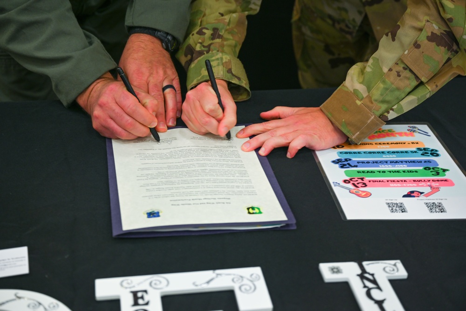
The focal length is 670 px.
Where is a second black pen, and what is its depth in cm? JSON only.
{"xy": [134, 94], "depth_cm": 99.0}
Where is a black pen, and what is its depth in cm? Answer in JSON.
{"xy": [215, 88], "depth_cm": 101.4}
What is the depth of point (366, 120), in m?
1.014
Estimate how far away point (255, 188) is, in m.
0.905
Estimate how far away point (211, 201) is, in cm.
86.6
